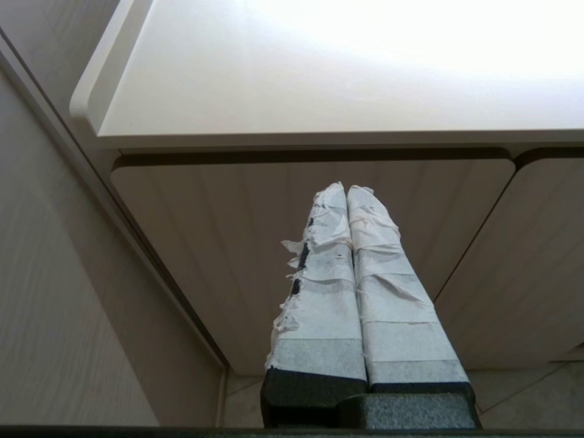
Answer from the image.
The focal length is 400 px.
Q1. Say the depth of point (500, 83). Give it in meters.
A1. Around 0.400 meters.

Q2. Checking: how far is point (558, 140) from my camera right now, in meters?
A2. Somewhere near 0.371 meters.

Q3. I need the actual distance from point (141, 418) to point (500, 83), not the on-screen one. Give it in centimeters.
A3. It's about 65.8 centimeters.

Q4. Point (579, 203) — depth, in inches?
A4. Maybe 17.6 inches.

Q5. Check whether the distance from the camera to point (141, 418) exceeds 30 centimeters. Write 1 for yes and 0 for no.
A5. 1

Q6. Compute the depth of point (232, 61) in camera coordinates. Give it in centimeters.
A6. Approximately 43.1 centimeters.

